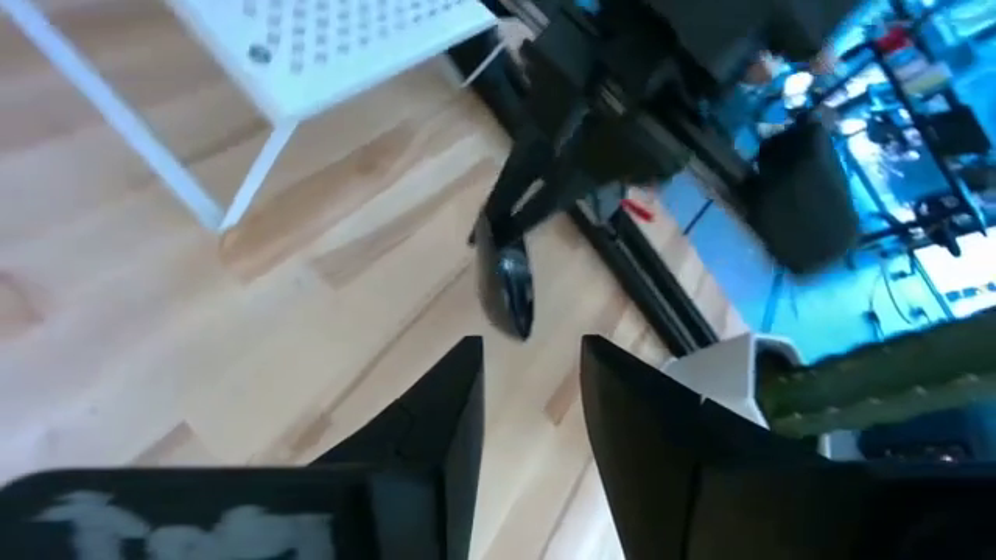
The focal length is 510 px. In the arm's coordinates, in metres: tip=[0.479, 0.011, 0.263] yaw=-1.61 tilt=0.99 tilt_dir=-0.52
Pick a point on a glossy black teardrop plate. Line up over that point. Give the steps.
Glossy black teardrop plate: at (503, 269)
Where the gripper would land: (253, 471)
Error right in the picture ≈ 0.036 m
Error up in the picture ≈ 0.061 m
Picture right, in the arm's axes = (cos(yaw), sin(yaw)) = (cos(-1.61), sin(-1.61)) = (-0.039, -0.999)
Picture up, in the arm's axes = (-sin(yaw), cos(yaw)) = (0.999, -0.039)
Move = error right × picture right + error up × picture up = 0.036 × (-0.039, -0.999) + 0.061 × (0.999, -0.039) = (0.060, -0.038) m
New position = tip + move = (0.479, 0.011) + (0.060, -0.038) = (0.539, -0.027) m
Distance to move = √(0.060² + (-0.038)²) = 0.071 m
Lined up to begin with (within 0.02 m)? 0.071 ≥ 0.02, so no
